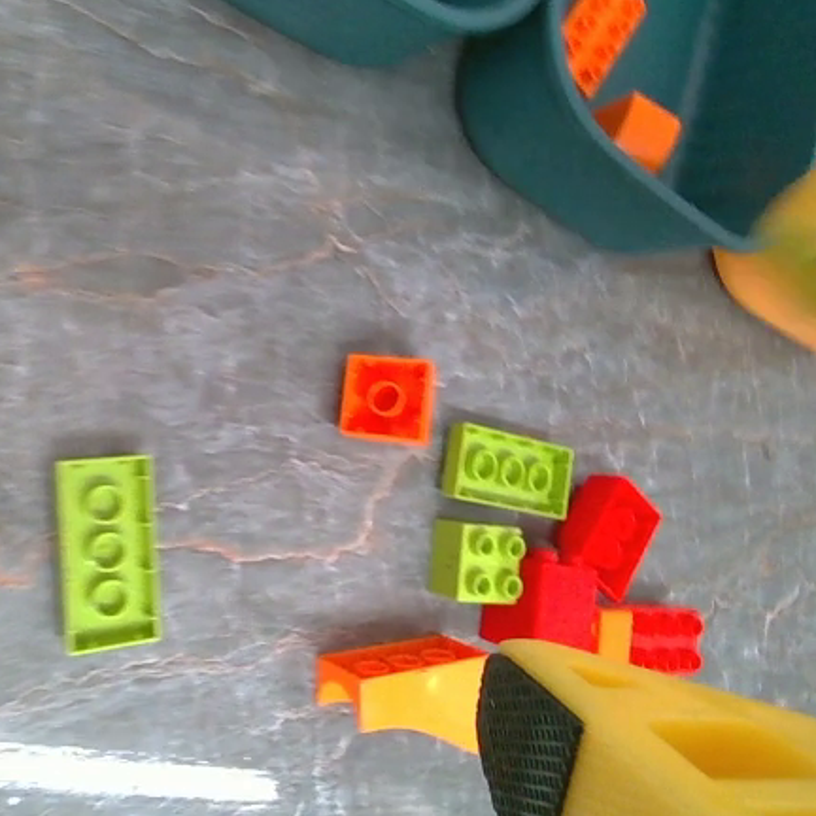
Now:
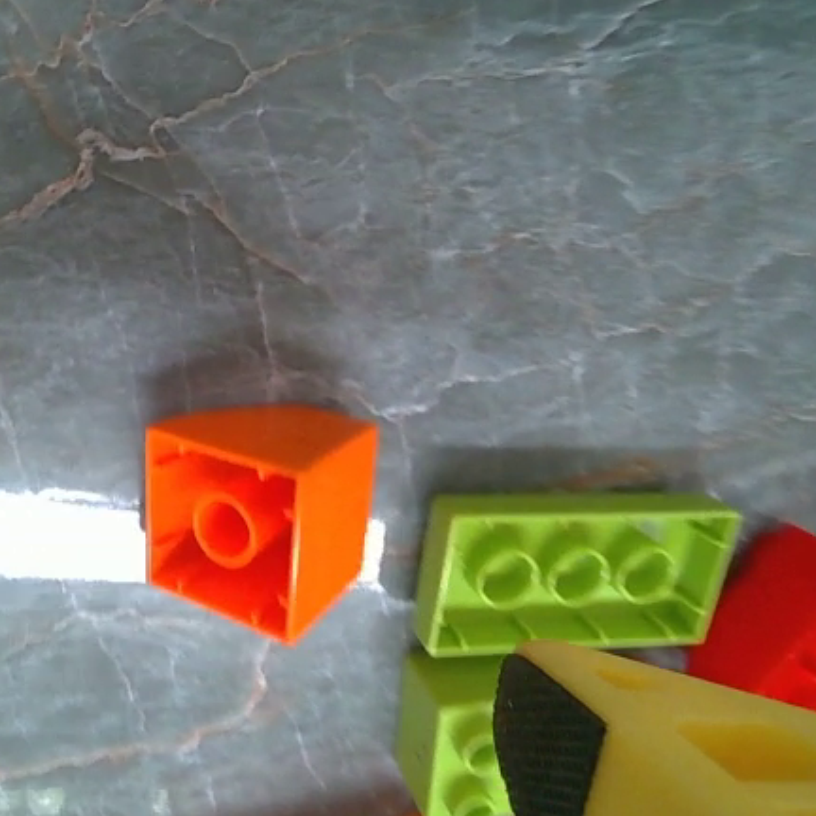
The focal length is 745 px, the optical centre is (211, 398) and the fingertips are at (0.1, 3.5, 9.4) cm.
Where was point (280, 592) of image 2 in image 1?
[414, 424]
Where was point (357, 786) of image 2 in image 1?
[408, 606]
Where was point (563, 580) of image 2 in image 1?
[507, 479]
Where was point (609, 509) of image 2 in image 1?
[523, 444]
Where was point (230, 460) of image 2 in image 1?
[394, 363]
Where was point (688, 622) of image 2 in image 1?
[559, 509]
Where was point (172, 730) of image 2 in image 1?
[325, 546]
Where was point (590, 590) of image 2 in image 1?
[519, 482]
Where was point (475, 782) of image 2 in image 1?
[480, 569]
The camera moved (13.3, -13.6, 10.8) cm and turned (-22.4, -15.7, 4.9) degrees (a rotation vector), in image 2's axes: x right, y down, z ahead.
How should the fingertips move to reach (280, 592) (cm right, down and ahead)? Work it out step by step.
In image 1: (414, 424)
Lens distortion: small
Without the rotation = (414, 424) rotated by (22.4, 15.7, -4.9) degrees = (675, 70)
Disparity in y = 70 - 592 = -522 px
Pixels from centre = 70 - 398 = -328 px
Depth = (focal length * move down - pixels from centre * move ahead) / disparity = (745 * (-13.6) - (-328) * 10.8) / (-522) = (-10132 - (-3542.4)) / (-522) = -6589.6 / (-522) = 12.6 cm
Right of the camera = (x - centre x) * depth / focal length = (280 - 211) * 12.6 / 745 = 1.2 cm
Down from the camera = (y - centre y) * depth / focal length = (592 - 398) * 12.6 / 745 = 3.3 cm
Offset = (right, down, depth) - fingertips = (1.2, 3.3, 12.6) - (0.1, 3.5, 9.4) = (1.1, -0.2, 3.2) cm
Between the fingers? no
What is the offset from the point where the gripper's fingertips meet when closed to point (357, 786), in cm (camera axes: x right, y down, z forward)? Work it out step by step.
In image 1: (408, 606)
Lens distortion: small
Without the rotation = (408, 606) rotated by (22.4, 15.7, -4.9) degrees = (649, 286)
Disparity in y = 286 - 786 = -500 px
Pixels from centre = 286 - 398 = -112 px
Depth = (focal length * move down - pixels from centre * move ahead) / disparity = (745 * (-13.6) - (-112) * 10.8) / (-500) = (-10132 - (-1209.6)) / (-500) = -8922.4 / (-500) = 17.8 cm
Right of the camera = (x - centre x) * depth / focal length = (357 - 211) * 17.8 / 745 = 3.5 cm
Down from the camera = (y - centre y) * depth / focal length = (786 - 398) * 17.8 / 745 = 9.3 cm
Offset = (right, down, depth) - fingertips = (3.5, 9.3, 17.8) - (0.1, 3.5, 9.4) = (3.4, 5.8, 8.4) cm
Between the fingers? no
